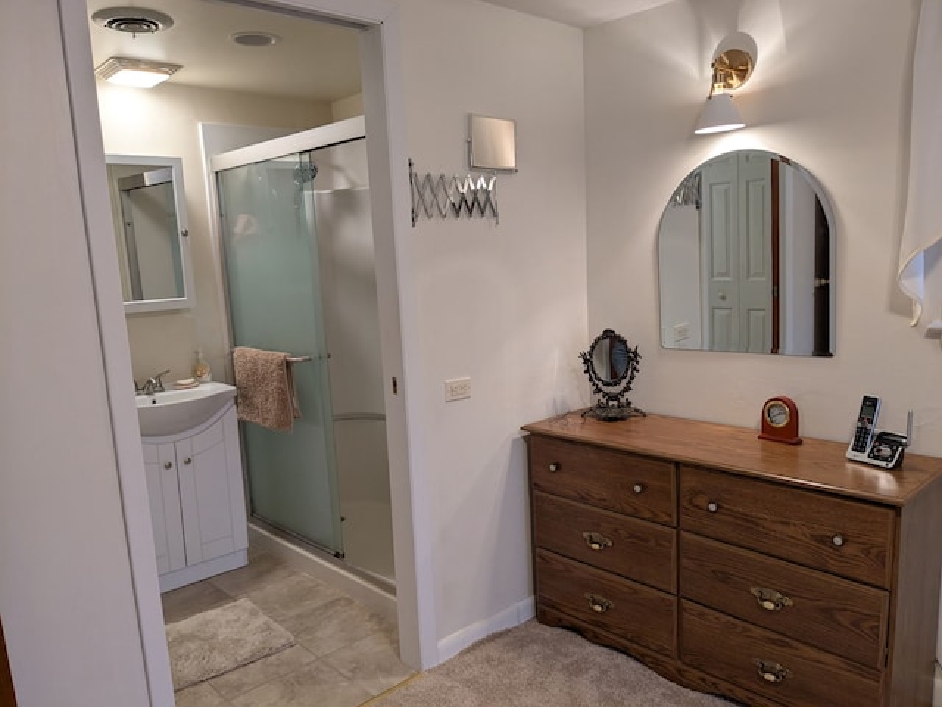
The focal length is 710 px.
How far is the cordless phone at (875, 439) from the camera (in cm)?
210.5
